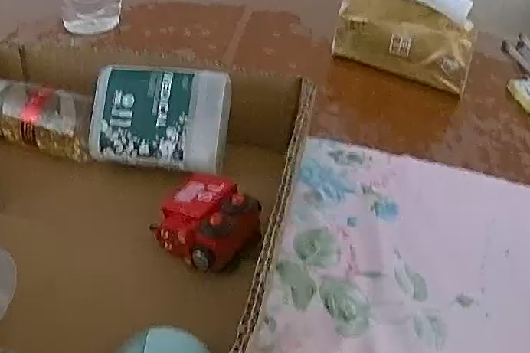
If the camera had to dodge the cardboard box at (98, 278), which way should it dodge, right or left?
right

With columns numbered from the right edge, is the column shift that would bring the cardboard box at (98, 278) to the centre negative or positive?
negative

